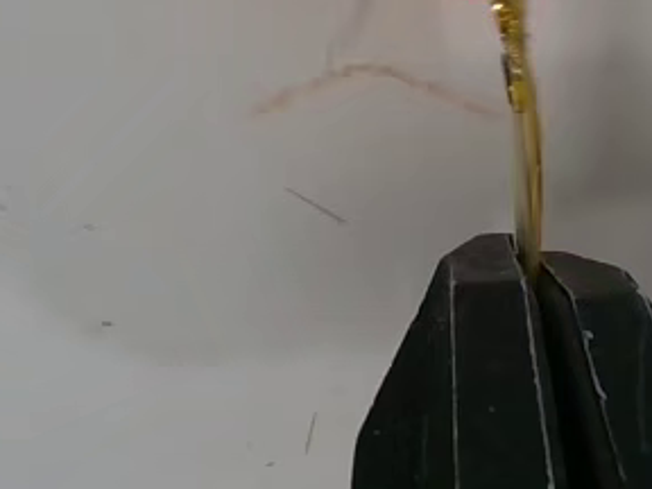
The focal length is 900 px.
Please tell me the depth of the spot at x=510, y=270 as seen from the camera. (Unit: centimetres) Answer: 8.0 centimetres
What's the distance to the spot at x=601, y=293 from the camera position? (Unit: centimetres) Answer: 7.6 centimetres
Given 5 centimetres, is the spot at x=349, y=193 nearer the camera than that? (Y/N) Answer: N
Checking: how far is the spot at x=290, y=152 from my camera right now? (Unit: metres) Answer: 0.129 metres
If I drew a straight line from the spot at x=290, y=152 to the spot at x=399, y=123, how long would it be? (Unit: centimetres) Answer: 1.6 centimetres
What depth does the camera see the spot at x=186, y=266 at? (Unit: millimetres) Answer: 133 millimetres
